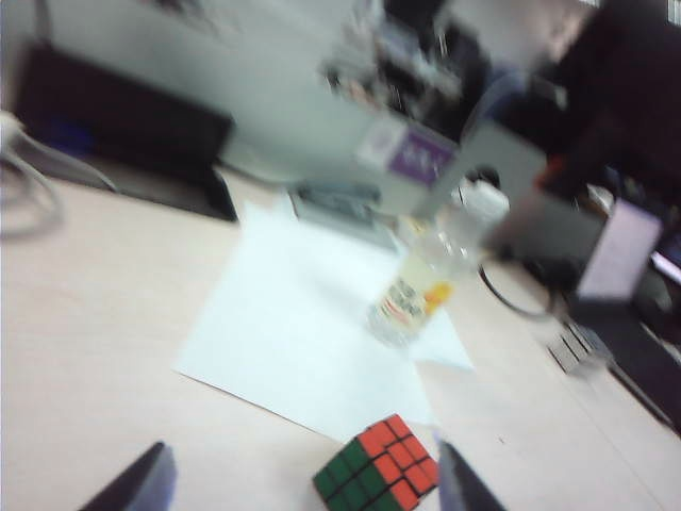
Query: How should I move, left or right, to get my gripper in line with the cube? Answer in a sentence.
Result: That's right.
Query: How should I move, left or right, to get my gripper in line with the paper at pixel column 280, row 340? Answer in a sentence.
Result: That's left.
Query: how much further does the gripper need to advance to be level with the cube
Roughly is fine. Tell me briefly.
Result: Estimated 15 cm.
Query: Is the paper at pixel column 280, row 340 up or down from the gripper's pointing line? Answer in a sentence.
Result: Move down.
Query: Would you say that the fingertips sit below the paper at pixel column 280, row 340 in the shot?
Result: Yes.
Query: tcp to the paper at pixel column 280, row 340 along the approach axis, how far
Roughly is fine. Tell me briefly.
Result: 29 cm ahead.
